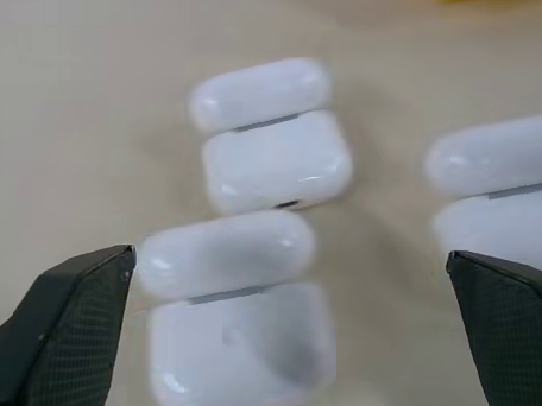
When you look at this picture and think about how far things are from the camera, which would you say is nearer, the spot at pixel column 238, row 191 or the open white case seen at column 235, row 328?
Looks like the open white case seen at column 235, row 328.
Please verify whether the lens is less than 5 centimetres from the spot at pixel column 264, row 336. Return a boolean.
false
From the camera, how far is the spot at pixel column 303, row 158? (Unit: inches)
Approximately 5.8 inches.
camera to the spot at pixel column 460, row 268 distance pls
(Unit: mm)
Close to 96 millimetres.
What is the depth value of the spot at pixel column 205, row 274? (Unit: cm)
About 12.9 centimetres.
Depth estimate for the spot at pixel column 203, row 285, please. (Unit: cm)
I'd estimate 13.0 centimetres.
